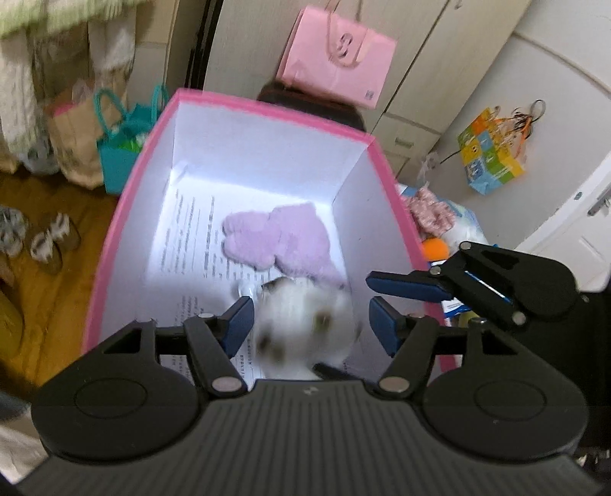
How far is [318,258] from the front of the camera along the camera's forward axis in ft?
0.858

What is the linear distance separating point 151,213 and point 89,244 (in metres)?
0.898

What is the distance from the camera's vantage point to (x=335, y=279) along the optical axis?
26.9 cm

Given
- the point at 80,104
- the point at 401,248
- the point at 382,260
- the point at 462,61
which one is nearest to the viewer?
the point at 401,248

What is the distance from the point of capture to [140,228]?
18.2 centimetres

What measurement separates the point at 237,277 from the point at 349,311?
11.0 cm

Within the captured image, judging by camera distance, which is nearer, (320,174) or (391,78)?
(320,174)

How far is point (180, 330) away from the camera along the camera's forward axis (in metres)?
0.093

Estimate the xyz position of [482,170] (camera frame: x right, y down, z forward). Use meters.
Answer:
(0.590, -0.220, 0.818)

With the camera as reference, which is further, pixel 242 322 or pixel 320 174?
pixel 320 174

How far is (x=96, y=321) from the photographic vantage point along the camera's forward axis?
100 millimetres

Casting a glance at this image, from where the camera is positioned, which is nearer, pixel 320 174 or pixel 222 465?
pixel 222 465

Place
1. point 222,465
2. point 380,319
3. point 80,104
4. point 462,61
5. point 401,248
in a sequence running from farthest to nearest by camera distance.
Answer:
point 462,61 > point 80,104 > point 401,248 > point 380,319 > point 222,465

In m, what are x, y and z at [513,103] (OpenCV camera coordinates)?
(0.784, -0.507, 0.789)

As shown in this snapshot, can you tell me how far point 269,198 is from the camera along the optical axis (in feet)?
1.043

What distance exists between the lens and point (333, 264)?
0.274 metres

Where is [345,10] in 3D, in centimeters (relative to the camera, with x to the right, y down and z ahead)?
(11.7, -71.1, 68.6)

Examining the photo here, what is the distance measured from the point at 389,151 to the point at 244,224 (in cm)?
112.9

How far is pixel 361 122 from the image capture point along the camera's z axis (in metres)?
0.878

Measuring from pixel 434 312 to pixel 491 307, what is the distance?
0.055 meters

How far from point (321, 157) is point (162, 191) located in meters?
0.167

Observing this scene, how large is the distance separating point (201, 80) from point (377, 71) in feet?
1.957

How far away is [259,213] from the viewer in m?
0.267
